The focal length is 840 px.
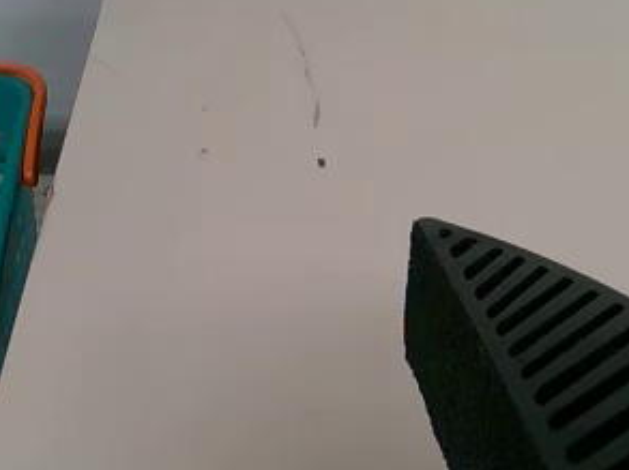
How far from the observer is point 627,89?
0.457 m

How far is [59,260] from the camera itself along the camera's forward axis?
1.175 feet

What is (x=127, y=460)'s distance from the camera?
300mm

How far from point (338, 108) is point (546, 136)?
4.11 inches

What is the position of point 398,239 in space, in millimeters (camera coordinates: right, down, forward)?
(36, 2, 378)

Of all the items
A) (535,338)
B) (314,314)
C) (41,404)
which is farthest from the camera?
(314,314)

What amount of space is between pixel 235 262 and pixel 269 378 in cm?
5.9

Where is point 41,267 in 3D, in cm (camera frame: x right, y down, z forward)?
(-11.9, 1.4, 35.5)

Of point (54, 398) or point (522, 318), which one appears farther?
point (54, 398)

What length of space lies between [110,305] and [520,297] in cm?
26.0

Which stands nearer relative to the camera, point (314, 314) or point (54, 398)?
point (54, 398)

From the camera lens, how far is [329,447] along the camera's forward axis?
12.19 inches

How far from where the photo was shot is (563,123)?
43.6cm

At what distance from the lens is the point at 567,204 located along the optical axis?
39.8 cm

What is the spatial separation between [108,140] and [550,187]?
214 mm

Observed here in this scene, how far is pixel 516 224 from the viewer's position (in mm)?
388

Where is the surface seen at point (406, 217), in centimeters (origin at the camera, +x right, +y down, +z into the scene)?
(4.1, -0.8, 38.7)

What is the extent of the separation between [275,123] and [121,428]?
0.182m

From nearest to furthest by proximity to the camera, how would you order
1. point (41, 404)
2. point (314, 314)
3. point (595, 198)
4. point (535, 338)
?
point (535, 338)
point (41, 404)
point (314, 314)
point (595, 198)

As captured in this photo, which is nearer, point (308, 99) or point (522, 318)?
point (522, 318)

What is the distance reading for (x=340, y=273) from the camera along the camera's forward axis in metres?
0.363

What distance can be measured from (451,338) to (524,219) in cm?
28.6

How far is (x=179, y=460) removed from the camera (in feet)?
0.991
